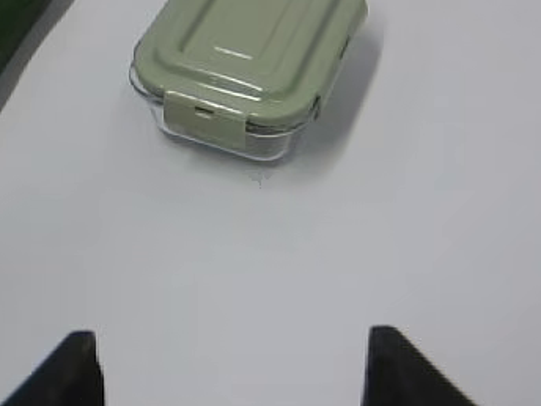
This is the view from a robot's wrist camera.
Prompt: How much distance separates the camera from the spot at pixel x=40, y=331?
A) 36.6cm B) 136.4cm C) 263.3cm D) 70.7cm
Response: A

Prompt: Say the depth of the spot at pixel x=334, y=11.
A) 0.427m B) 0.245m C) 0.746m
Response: A

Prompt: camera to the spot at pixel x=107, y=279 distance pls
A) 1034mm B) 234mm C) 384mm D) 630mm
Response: C

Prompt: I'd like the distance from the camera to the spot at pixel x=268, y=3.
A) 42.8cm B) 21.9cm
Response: A

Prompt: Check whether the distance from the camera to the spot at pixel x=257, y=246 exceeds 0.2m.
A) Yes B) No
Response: A

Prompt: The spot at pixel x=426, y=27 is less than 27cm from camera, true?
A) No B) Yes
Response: A

